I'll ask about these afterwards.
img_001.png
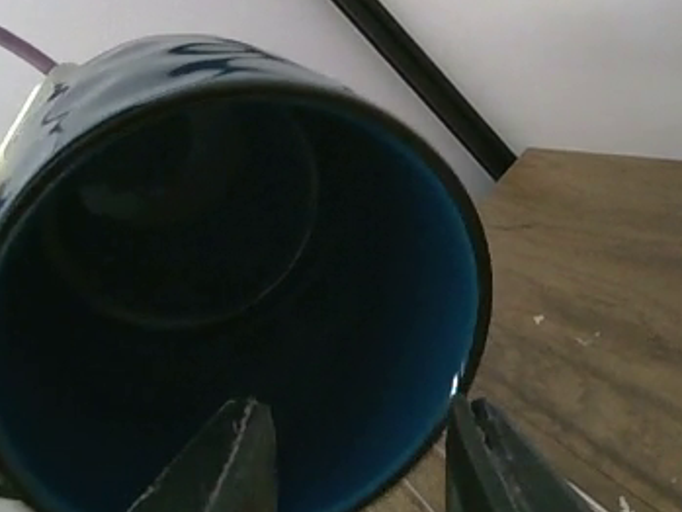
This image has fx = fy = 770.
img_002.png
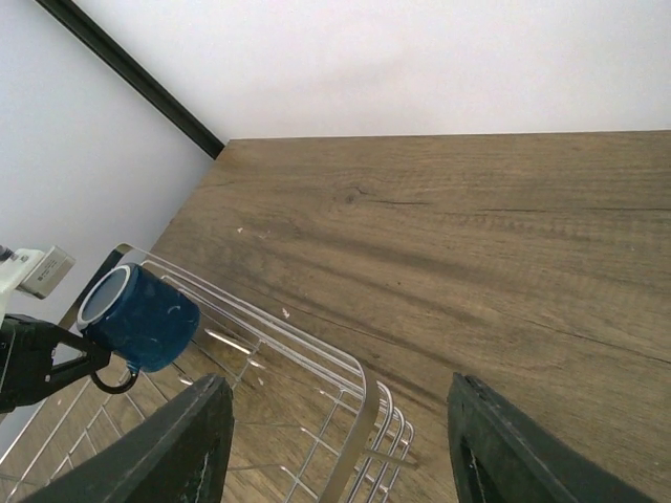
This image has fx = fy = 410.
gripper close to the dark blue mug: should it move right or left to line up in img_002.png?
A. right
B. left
B
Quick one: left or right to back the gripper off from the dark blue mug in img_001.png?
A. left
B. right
B
